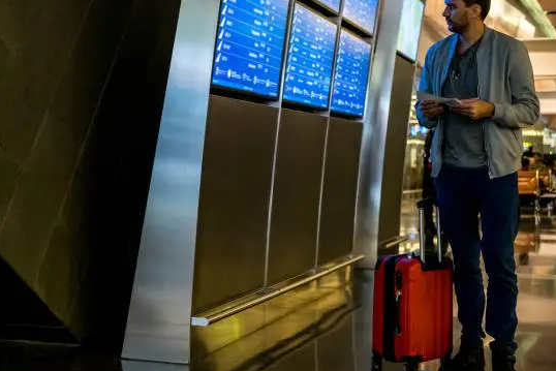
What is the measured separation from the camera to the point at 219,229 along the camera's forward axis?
4.65 metres

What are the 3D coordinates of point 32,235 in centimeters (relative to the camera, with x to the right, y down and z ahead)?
(-133, 27, 409)

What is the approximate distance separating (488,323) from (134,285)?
2.02 m

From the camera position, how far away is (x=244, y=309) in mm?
4724

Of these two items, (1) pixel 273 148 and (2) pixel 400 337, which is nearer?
(2) pixel 400 337

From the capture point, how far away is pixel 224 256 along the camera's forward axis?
15.6 feet

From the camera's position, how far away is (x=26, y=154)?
4002 mm

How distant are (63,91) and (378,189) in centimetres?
463

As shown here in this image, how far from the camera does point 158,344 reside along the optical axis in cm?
428

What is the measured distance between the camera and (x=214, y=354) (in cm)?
461

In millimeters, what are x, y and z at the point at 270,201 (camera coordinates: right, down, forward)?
(-56, 113, 5459)

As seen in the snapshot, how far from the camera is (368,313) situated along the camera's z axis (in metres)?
5.96

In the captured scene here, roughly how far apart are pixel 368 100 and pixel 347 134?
907 mm

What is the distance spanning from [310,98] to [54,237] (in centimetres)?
264

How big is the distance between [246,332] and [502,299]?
6.14 ft

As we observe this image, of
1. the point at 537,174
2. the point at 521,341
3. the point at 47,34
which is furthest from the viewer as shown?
the point at 537,174

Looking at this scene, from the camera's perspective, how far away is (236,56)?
465 cm

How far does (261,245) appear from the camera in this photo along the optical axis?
535cm

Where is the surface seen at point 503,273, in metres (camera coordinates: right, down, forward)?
(1.25, 0.49, 4.16)

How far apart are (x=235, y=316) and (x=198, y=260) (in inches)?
35.3

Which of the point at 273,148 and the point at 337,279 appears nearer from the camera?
the point at 273,148

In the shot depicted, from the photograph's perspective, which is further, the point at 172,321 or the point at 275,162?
the point at 275,162

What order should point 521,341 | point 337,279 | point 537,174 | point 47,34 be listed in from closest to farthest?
point 47,34 → point 521,341 → point 337,279 → point 537,174
